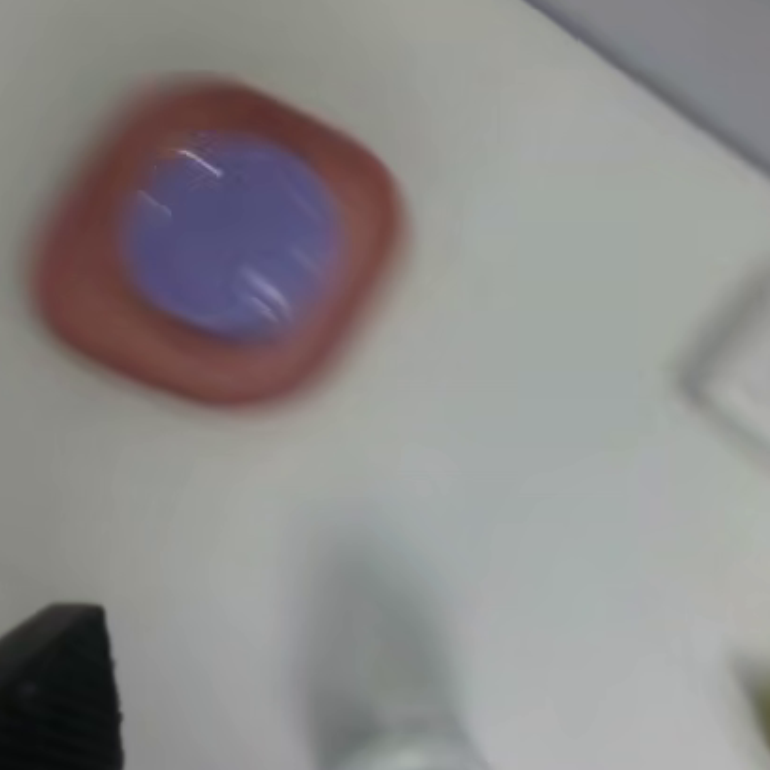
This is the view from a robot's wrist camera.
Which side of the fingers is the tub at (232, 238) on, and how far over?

12 centimetres to the left

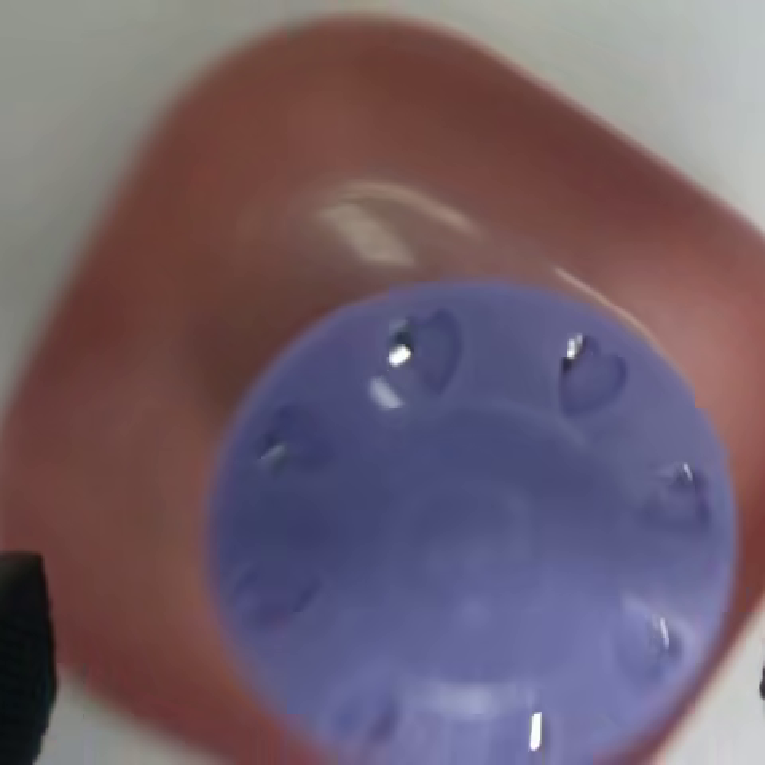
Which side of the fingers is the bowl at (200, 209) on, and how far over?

4 centimetres to the left

